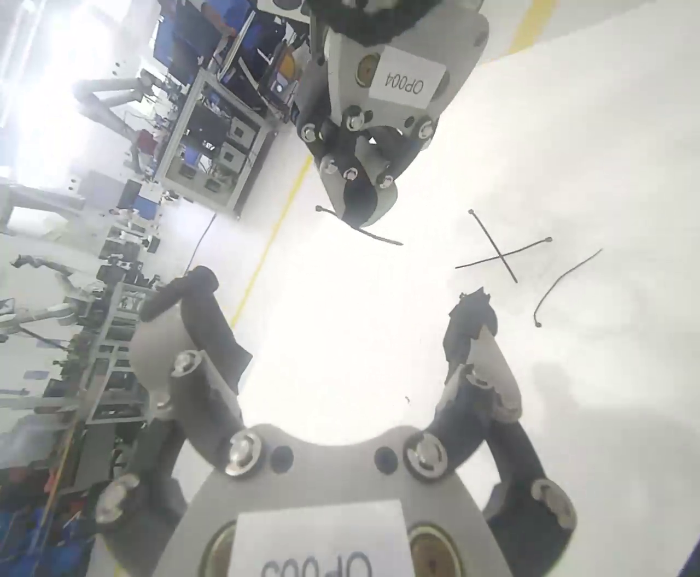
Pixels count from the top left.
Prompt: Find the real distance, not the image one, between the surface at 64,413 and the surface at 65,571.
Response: About 173.3 centimetres.

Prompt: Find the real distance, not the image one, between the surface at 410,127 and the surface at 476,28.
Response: About 4.1 centimetres.

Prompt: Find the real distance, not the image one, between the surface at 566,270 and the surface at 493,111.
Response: About 26.1 centimetres.

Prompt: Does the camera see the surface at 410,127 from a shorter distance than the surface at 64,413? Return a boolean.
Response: true

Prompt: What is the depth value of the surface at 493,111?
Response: I'd say 35.5 centimetres.

